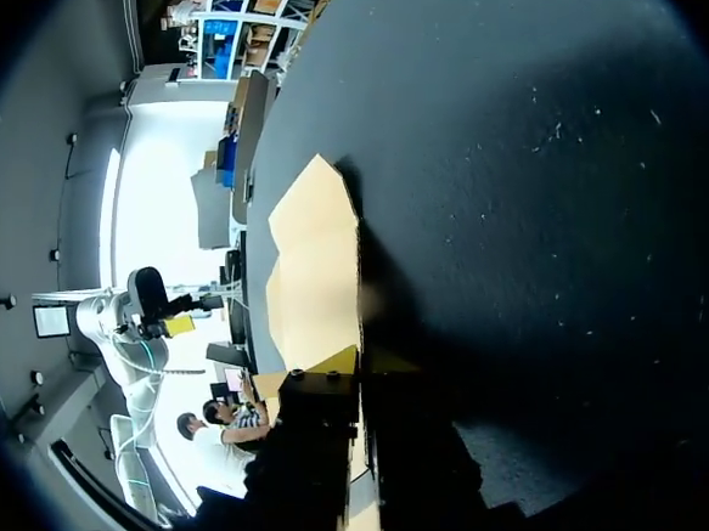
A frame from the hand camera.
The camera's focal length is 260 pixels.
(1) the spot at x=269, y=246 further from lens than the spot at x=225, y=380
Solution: No
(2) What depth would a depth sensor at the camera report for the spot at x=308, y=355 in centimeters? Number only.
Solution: 20
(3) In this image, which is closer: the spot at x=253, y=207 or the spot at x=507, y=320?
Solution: spot at x=507, y=320
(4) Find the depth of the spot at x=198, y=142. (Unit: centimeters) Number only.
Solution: 264
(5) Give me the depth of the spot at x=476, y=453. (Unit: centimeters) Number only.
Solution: 6
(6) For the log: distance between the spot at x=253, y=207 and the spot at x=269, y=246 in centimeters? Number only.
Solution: 25
